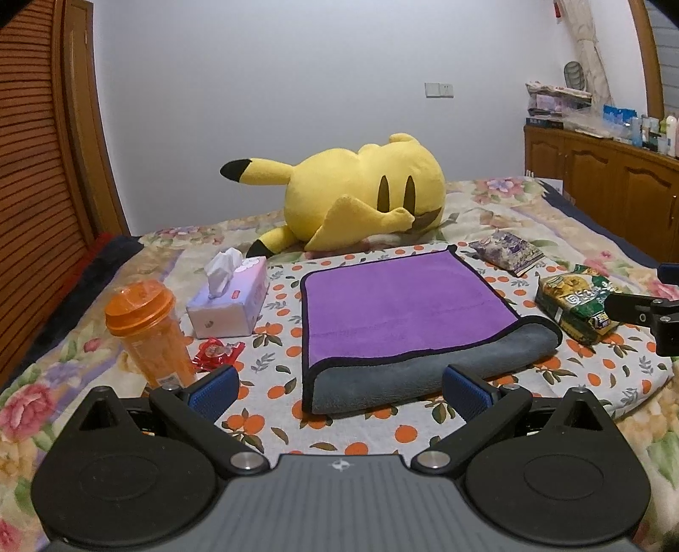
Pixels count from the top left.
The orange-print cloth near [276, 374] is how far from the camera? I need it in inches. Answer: 14.0 inches
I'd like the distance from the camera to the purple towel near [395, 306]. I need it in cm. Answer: 44.8 centimetres
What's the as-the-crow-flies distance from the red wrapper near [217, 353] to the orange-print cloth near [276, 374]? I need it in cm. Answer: 8.8 centimetres
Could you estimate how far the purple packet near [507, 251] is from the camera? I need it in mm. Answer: 510 millimetres
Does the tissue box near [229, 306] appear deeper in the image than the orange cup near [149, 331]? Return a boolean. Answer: true
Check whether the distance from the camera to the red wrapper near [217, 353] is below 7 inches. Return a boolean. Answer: false
